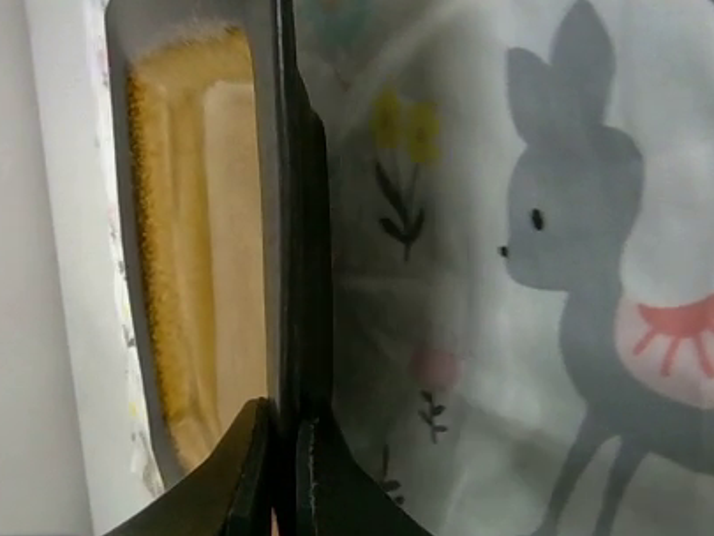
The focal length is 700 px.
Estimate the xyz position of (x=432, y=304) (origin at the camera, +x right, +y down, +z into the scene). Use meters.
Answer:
(0.017, 0.008, 0.156)

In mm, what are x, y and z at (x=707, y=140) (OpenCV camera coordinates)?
(48, -17, 99)

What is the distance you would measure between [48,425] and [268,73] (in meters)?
0.698

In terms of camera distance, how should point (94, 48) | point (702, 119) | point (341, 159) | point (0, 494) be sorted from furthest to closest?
1. point (0, 494)
2. point (94, 48)
3. point (341, 159)
4. point (702, 119)

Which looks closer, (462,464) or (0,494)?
(462,464)

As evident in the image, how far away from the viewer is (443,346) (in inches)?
6.10

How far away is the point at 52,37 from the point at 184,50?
42.1 centimetres

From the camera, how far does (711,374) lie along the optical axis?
0.333 feet

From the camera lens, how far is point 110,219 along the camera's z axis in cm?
45.9

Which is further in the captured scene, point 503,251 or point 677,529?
point 503,251

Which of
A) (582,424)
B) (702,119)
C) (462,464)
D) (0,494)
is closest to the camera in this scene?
(702,119)

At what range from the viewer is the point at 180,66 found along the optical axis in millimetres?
220

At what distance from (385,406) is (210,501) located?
9.6 cm

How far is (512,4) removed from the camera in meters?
0.128

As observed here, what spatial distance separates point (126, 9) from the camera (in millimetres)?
231

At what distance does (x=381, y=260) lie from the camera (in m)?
0.172

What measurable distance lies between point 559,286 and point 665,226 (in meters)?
0.023

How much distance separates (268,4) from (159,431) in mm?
209

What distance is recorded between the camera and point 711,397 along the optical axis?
0.334ft

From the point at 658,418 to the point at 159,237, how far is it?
0.674 feet

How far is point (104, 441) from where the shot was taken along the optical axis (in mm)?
598

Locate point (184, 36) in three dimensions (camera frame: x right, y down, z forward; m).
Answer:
(-0.049, -0.066, 0.201)
